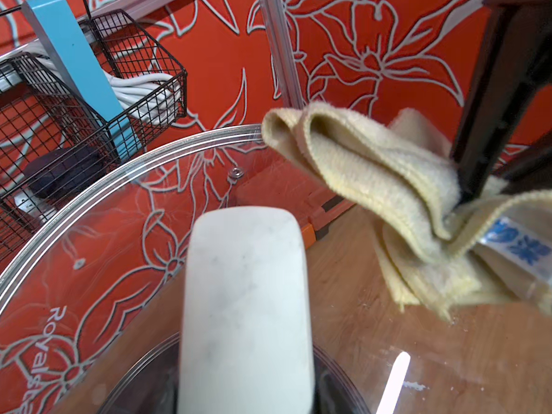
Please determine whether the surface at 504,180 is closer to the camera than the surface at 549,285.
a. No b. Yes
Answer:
a
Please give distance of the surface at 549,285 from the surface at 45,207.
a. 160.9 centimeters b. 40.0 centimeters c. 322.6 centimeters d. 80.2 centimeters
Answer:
b
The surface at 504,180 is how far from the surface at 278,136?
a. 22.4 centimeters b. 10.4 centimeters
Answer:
b
